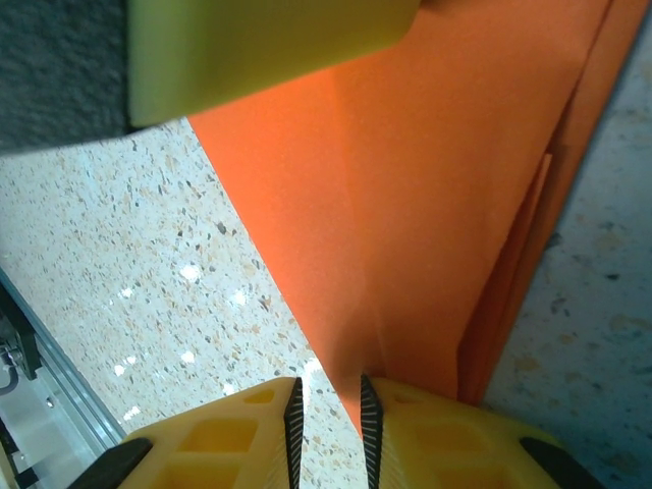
The estimated depth of the point at (67,435) from the camera is 36.9 centimetres.
Of the point at (72,295) and the point at (451,360), the lower depth value goes to the point at (451,360).
The segment joining the point at (460,345) and the point at (427,150) has a length of 3.6 centimetres.
The point at (328,126) and the point at (72,295) are 21.3 centimetres apart.
The z-distance from the camera to the point at (533,302) is 6.4 centimetres.
The point at (328,126) lies at roughly 7.7 centimetres from the camera.
